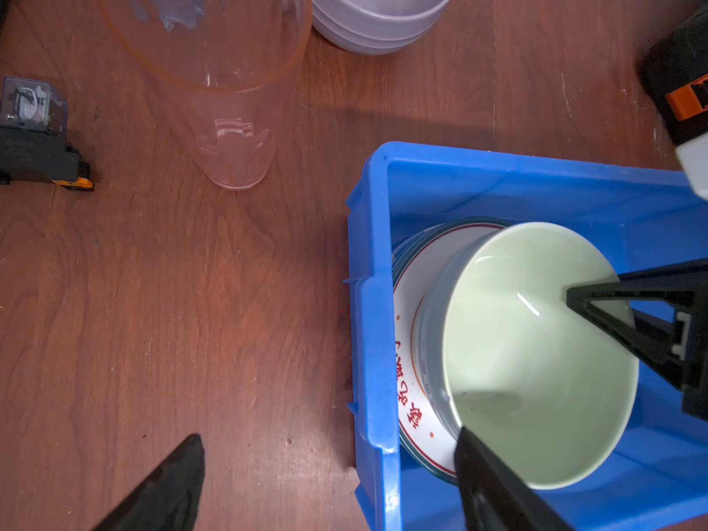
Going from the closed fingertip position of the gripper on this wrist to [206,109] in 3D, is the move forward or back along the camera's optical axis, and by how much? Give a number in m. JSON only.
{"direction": "forward", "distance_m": 0.036}

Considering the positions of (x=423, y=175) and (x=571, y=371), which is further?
(x=571, y=371)

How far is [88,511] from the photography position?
191mm

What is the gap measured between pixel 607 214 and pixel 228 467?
42.8 centimetres

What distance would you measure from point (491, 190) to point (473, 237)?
1.43 inches

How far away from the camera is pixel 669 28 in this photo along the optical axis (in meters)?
0.45

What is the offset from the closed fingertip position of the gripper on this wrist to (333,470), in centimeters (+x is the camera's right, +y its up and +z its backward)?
(-1.0, -10.8, -15.5)

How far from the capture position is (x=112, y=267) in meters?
0.21

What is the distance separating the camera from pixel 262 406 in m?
0.23

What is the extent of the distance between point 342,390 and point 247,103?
21.3cm

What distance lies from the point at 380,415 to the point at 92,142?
0.28m

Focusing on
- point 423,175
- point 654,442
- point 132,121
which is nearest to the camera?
point 423,175

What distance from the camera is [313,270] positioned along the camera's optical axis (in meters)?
0.26

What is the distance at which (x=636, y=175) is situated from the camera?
0.25 metres

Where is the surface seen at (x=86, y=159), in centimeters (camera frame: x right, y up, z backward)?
(-20.6, 7.7, -21.7)

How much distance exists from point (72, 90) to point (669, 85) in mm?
628

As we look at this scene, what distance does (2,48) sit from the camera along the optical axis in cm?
20.8

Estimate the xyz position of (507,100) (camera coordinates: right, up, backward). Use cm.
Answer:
(16.9, 17.1, -35.3)

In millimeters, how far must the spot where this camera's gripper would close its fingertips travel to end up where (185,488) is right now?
41

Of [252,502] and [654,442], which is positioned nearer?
[252,502]

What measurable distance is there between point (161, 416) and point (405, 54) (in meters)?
0.38

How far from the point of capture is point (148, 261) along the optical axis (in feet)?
0.73

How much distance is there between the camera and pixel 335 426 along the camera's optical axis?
251 millimetres

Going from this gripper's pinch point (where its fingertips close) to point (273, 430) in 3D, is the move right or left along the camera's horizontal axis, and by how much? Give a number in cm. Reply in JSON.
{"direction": "left", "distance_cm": 5.8}

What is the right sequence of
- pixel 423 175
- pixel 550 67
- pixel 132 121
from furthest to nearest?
pixel 550 67 → pixel 132 121 → pixel 423 175

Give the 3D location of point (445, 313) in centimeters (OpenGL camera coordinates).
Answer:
(5.1, -2.6, -17.2)

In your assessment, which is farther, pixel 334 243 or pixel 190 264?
pixel 334 243
